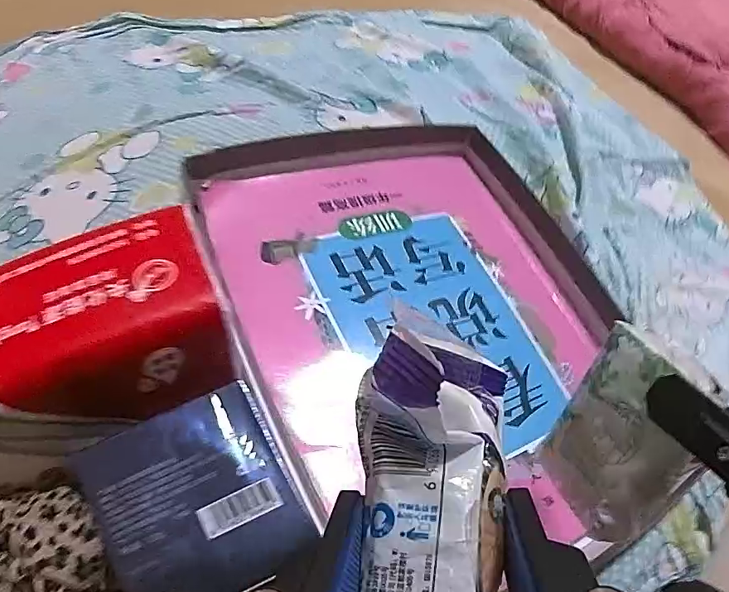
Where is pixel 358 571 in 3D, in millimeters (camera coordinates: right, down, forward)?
(-3, 56, 94)

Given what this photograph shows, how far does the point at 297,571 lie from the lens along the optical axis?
82mm

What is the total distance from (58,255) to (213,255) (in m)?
0.111

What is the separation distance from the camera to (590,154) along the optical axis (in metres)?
0.425

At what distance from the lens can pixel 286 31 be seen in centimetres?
48.6

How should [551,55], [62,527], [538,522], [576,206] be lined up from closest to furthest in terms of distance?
[538,522], [62,527], [576,206], [551,55]

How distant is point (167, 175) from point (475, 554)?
0.326 metres

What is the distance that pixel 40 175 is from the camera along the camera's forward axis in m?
0.319

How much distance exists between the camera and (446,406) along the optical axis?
113 mm

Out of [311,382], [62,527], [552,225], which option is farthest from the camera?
[552,225]

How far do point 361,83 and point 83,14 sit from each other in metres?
0.351

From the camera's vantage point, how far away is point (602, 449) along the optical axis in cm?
17.3

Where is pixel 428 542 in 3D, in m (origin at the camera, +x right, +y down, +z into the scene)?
(0.012, 0.051, 0.095)

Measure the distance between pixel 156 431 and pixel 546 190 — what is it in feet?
1.093

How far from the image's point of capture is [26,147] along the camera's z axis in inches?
13.13

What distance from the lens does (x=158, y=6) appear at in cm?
48.5

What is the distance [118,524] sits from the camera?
15.1cm

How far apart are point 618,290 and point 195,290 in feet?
0.982

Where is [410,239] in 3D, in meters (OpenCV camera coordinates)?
(0.029, -0.037, 0.331)

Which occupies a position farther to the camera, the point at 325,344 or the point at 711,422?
the point at 325,344

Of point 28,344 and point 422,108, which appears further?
point 422,108

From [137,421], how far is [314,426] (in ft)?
0.296

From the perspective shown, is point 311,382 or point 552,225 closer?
point 311,382
